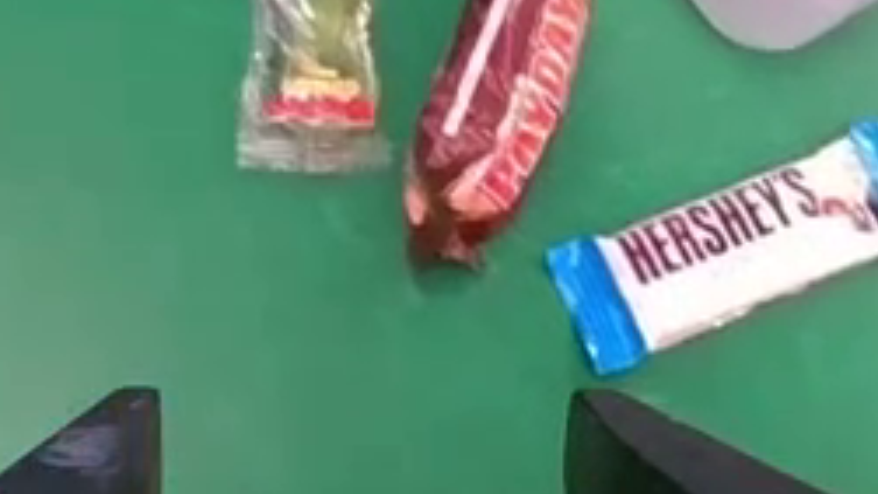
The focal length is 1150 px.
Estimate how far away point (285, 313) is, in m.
0.28
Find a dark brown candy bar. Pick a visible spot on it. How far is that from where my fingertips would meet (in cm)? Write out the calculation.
Where the fingertips would meet: at (396, 454), depth ≈ 10.9 cm
Dark brown candy bar: at (494, 103), depth ≈ 26.1 cm
Ahead = object depth − fingertip depth = 26.1 − 10.9 = 15.2 cm
Right of the fingertips ≈ 3.7 cm
Down from the fingertips ≈ -5.4 cm
Total distance = √(ahead² + right² + down²) = √(15.2² + 3.7² + (-5.4)²) = 16.5 cm
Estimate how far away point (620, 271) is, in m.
0.27
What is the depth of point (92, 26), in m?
0.30
